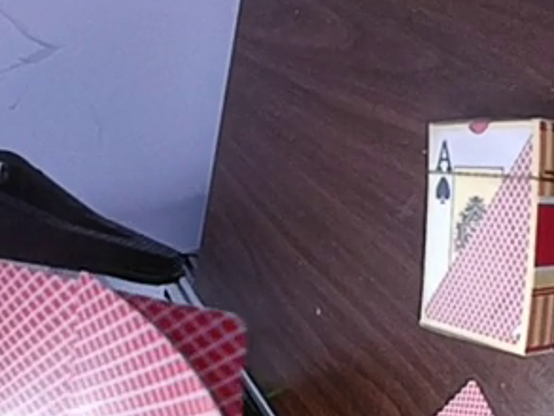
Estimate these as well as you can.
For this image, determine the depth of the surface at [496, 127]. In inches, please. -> 9.8in
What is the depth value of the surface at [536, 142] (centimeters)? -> 22.9cm
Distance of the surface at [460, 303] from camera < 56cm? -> yes
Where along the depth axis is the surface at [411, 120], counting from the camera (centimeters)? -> 32.6cm
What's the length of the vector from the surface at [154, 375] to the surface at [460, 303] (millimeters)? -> 189mm
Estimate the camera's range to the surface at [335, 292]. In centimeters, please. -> 38.8cm
